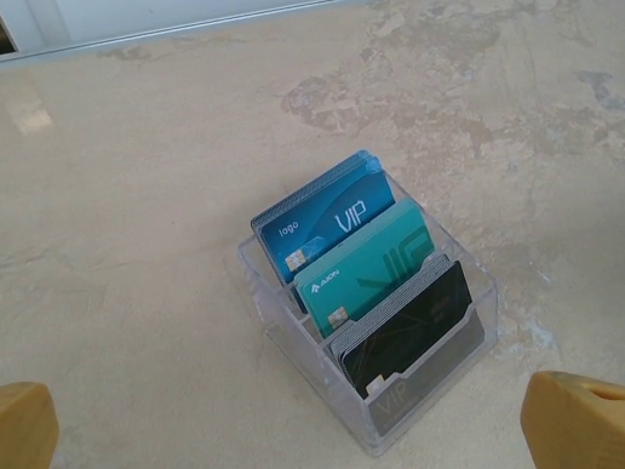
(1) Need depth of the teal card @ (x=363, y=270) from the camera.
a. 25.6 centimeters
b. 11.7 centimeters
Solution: a. 25.6 centimeters
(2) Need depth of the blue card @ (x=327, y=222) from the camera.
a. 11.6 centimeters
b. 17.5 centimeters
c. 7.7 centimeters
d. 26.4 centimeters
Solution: d. 26.4 centimeters
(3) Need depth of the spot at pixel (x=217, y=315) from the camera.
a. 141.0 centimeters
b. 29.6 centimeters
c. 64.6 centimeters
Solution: b. 29.6 centimeters
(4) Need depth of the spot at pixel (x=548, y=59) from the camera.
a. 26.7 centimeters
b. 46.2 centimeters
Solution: b. 46.2 centimeters
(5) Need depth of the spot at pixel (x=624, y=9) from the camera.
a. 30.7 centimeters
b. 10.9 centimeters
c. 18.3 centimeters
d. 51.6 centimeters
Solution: d. 51.6 centimeters
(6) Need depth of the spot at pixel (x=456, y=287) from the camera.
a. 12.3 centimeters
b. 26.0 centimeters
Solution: b. 26.0 centimeters
